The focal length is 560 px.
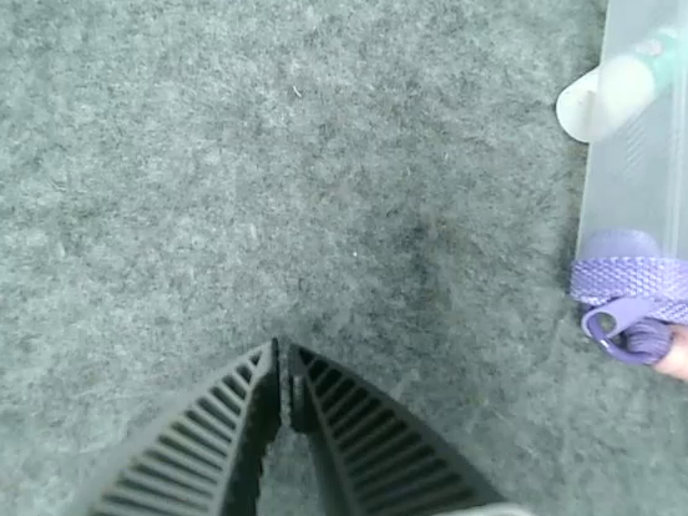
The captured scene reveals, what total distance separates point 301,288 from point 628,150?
0.396 feet

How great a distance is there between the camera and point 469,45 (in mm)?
193

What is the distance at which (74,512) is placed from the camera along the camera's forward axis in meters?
0.078

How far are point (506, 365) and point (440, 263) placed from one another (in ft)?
0.114

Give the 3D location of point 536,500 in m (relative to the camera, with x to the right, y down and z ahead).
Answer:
(0.052, 0.066, 0.155)

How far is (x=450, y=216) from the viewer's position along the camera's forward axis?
174mm

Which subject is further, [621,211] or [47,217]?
[621,211]

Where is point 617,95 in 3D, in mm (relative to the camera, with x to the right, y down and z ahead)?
(85, -50, 179)

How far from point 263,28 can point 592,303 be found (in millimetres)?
132

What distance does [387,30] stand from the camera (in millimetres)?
189

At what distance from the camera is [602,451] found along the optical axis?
16.2 centimetres

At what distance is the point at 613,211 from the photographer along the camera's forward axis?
0.184 meters

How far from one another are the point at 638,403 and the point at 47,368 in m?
0.165

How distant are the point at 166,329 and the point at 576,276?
119 mm

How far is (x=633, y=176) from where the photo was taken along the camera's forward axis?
19.0 centimetres

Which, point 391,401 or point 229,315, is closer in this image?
point 391,401

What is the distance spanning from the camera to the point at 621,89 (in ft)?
0.587

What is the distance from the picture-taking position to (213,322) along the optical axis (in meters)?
0.152

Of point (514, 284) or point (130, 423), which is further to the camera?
point (514, 284)

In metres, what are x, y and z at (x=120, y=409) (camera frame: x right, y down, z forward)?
(-0.057, 0.039, 0.142)

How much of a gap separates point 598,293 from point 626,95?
6.6 centimetres

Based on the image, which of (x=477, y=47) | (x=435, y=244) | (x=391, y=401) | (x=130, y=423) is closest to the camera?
(x=391, y=401)

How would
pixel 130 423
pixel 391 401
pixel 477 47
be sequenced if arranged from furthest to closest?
pixel 477 47
pixel 130 423
pixel 391 401
